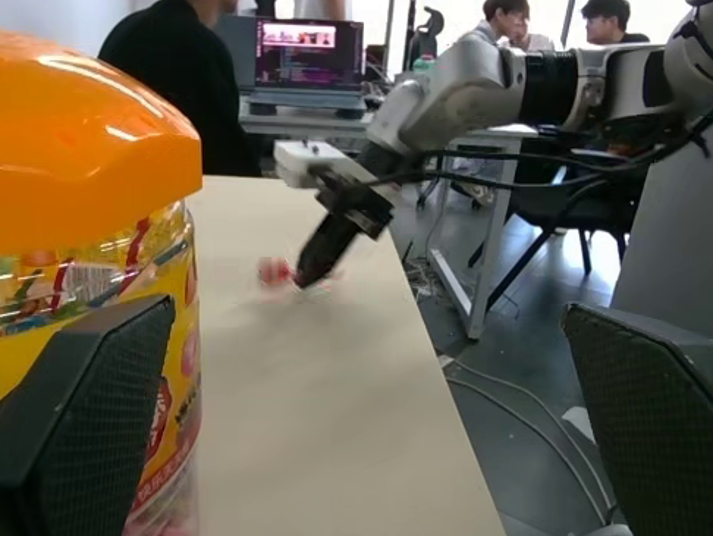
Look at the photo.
Q: I want to know how far pixel (269, 265) is from the camera.
A: 54.5 cm from the camera.
Q: Depth to pixel (324, 270), please.
A: The depth is 50.9 cm.
Q: Guess how far pixel (417, 350) is from the lens.
A: It's 44.7 cm away.
Q: Calculate the distance from pixel (583, 90) to pixel (417, 350).
A: Around 23.4 cm, point to point.
Q: Estimate, in the real 3D scene, the distance from pixel (580, 75) to pixel (514, 65).
A: They're about 4.9 cm apart.
Q: Estimate depth: pixel (330, 359).
A: Its depth is about 42.7 cm.
Q: I'd like the distance from the camera to pixel (514, 65).
A: 45.1 cm or so.
Q: Tell me how far into the scene pixel (583, 90) sits, measured from the camera.
A: 44.7 cm.
